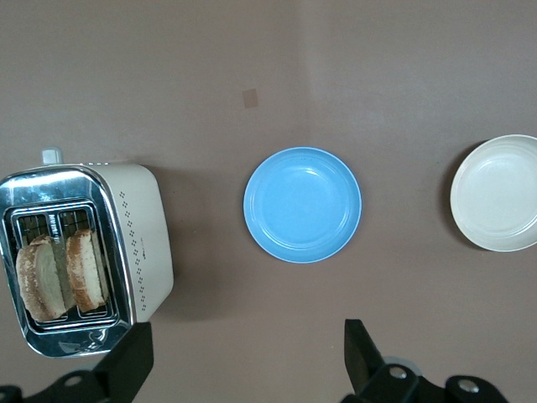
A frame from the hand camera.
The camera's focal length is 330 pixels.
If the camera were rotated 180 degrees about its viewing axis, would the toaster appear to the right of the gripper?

yes

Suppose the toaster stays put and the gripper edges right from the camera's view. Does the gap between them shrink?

no

